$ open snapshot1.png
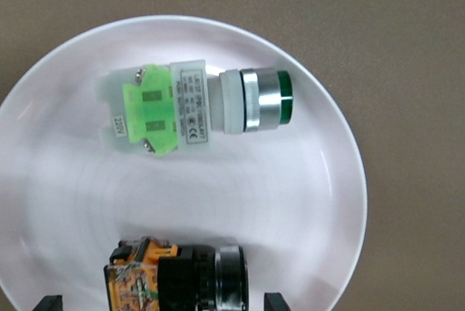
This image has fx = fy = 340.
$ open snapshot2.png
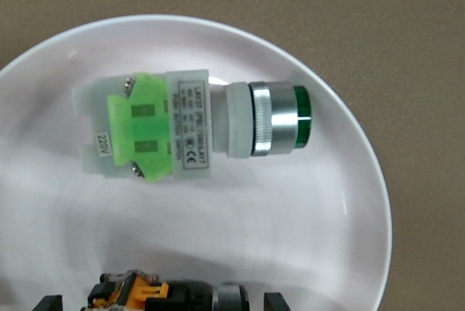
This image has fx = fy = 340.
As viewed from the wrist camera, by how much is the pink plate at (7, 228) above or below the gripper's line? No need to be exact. Up: 4 cm.
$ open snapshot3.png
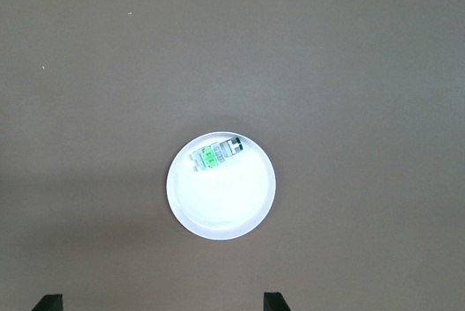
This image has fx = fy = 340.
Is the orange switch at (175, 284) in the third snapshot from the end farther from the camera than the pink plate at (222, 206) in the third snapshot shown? No.
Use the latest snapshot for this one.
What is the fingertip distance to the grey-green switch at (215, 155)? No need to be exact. 40 cm.
